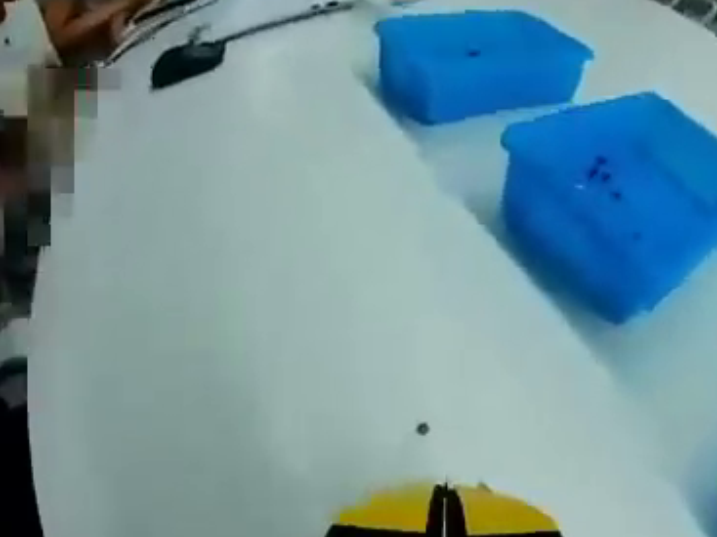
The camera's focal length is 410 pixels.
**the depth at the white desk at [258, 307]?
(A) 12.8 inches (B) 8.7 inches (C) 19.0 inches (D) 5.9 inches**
(B)

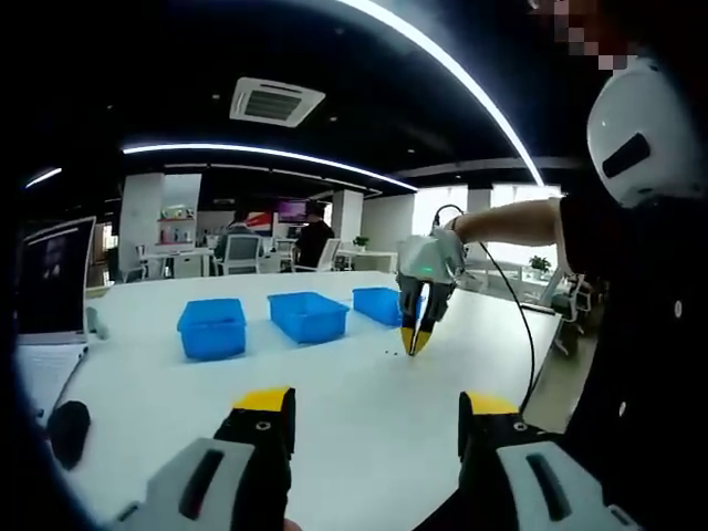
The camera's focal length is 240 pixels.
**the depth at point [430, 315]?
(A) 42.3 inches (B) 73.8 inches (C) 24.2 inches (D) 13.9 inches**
(D)

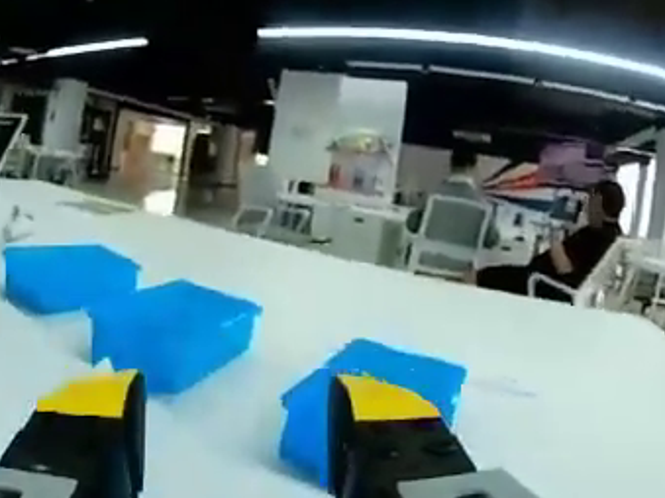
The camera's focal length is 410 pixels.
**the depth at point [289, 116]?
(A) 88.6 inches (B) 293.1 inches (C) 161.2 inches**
(C)

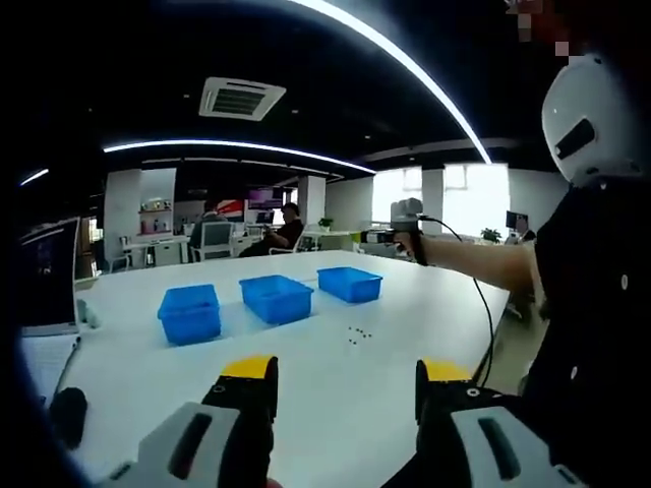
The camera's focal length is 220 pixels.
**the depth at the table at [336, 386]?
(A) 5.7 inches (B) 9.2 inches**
(B)

